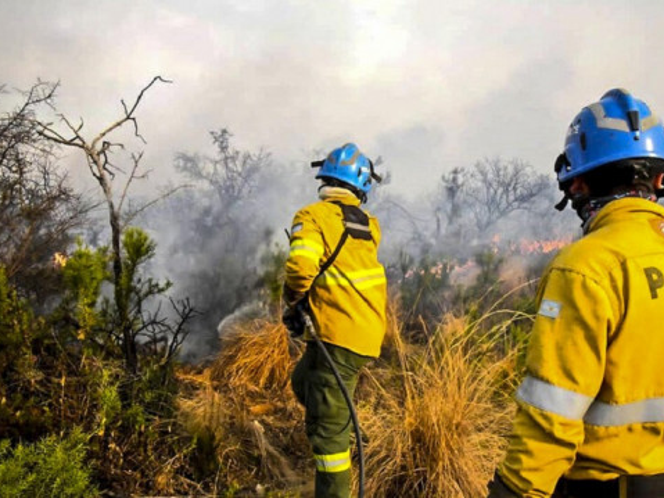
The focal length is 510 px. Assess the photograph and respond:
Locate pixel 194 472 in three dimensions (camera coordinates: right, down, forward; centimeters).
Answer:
(-85, 139, 326)

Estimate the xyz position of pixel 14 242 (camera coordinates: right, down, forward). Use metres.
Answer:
(-2.58, -0.06, 4.38)

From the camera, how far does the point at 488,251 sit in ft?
28.7

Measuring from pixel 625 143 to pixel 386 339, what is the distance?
15.2ft

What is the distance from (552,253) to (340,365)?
8.99m

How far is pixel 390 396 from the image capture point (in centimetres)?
371

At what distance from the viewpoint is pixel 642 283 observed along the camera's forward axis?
4.39ft

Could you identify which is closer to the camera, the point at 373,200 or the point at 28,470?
the point at 28,470

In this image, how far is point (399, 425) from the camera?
3.34 m

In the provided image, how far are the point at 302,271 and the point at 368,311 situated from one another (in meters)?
0.50

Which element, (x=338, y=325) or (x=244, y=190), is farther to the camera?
(x=244, y=190)

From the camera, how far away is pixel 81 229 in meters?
5.48

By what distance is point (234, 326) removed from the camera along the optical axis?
240 inches

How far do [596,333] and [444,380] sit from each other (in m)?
2.30

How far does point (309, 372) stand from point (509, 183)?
42.5 feet

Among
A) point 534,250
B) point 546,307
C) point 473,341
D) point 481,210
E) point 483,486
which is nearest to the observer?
point 546,307

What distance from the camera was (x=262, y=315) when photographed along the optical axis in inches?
267

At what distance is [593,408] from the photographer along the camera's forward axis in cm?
138

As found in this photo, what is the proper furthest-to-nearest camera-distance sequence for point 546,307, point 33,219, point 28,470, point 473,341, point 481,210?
point 481,210
point 473,341
point 33,219
point 28,470
point 546,307

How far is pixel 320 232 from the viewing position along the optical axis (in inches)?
130

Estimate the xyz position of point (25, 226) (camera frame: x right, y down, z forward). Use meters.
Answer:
(-2.57, -0.19, 4.51)

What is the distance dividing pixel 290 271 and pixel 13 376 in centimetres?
164

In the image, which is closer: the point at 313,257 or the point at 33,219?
the point at 313,257
